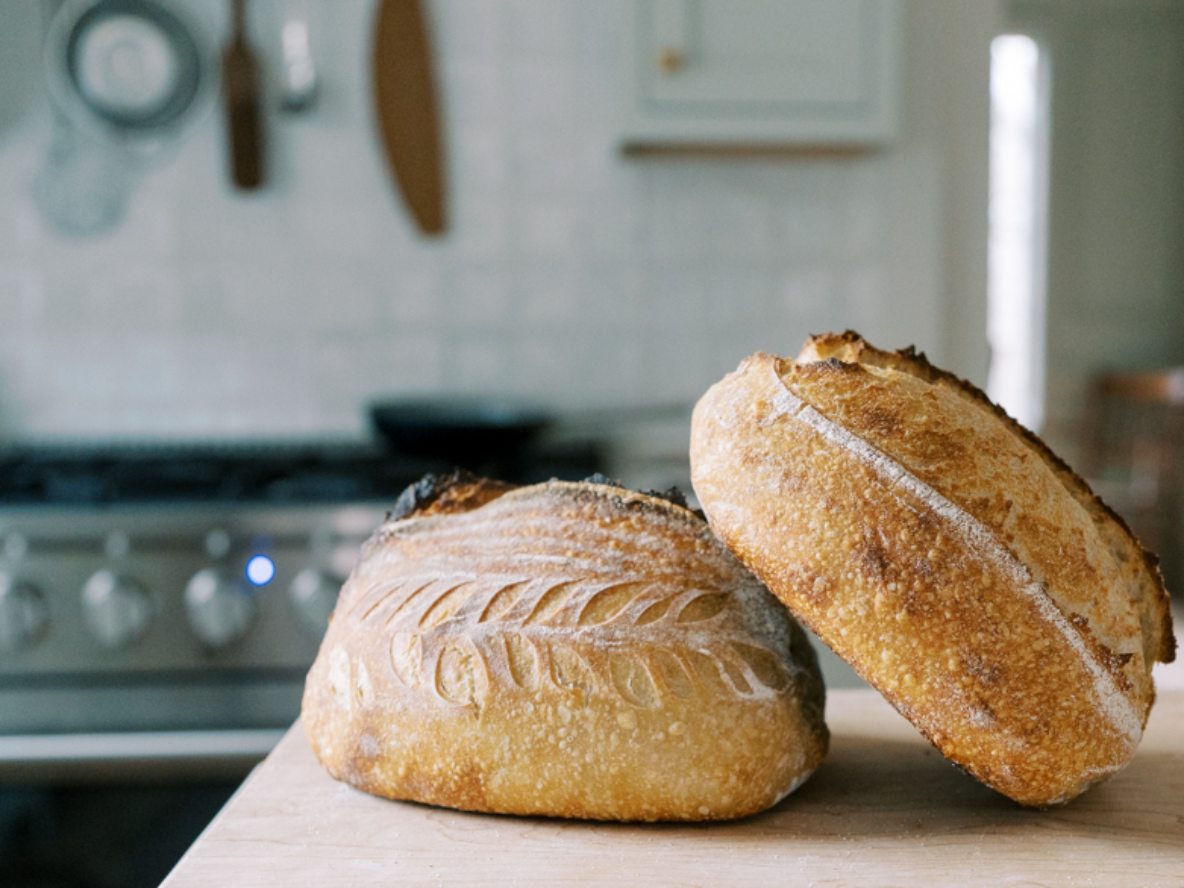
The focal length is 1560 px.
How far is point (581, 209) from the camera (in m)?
2.75
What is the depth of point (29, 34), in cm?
263.1
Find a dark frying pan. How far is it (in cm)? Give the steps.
Position in the image: (458, 429)
Edges: (373, 425), (538, 432)
Span in pixels = √((538 − 373)² + (432 − 425)²) = 165 px
True span ≈ 25.0 cm
Depth = focal length × true span ÷ span in pixels = 1560 × 25.0 ÷ 165 = 236.4 cm
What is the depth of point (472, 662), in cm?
111.5
